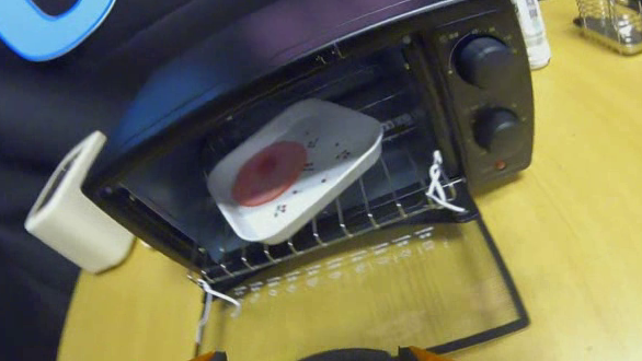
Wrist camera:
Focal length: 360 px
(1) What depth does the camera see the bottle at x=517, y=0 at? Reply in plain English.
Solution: The depth of the bottle at x=517, y=0 is 0.313 m.
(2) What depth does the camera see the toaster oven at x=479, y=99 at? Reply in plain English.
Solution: The depth of the toaster oven at x=479, y=99 is 0.214 m.
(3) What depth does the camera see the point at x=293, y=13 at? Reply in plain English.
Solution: The depth of the point at x=293, y=13 is 0.273 m.
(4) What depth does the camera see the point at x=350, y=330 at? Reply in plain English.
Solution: The depth of the point at x=350, y=330 is 0.260 m.
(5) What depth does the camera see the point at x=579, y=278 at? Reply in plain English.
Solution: The depth of the point at x=579, y=278 is 0.206 m.
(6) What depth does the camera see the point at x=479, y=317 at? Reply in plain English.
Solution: The depth of the point at x=479, y=317 is 0.224 m.
